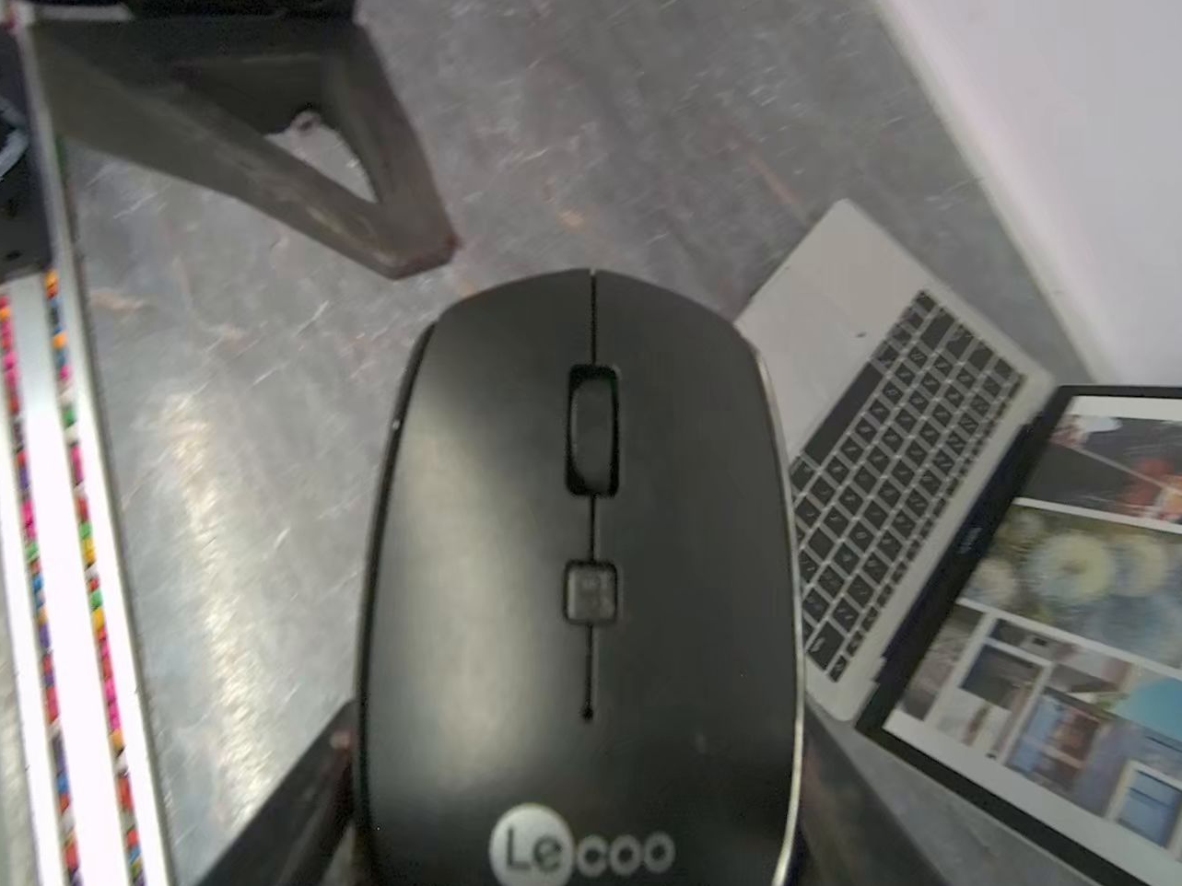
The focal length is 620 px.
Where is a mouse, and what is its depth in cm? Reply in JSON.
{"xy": [577, 758], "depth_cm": 7.2}
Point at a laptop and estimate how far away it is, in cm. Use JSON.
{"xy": [1117, 585], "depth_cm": 36.3}
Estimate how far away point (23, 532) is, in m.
0.371
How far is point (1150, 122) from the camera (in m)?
0.445
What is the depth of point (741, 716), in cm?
7.5
